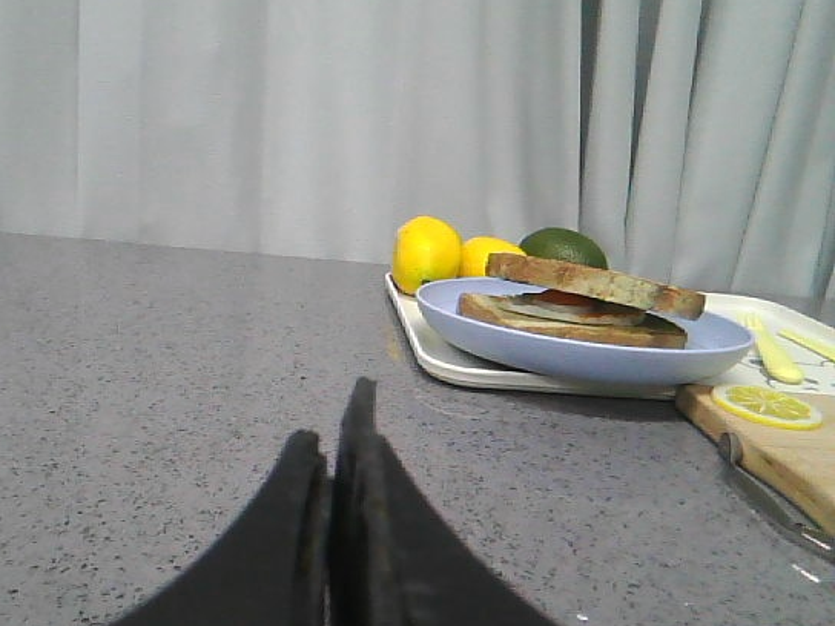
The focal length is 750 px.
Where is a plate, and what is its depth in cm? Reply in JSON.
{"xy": [564, 361], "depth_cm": 43.8}
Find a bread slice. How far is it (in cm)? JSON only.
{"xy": [614, 287], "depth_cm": 48.8}
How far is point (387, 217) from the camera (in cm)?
79.5
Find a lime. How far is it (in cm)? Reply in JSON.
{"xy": [556, 243], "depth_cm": 67.0}
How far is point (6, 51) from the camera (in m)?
0.71
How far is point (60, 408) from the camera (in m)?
0.40
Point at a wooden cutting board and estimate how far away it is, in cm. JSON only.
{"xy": [792, 461], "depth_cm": 37.4}
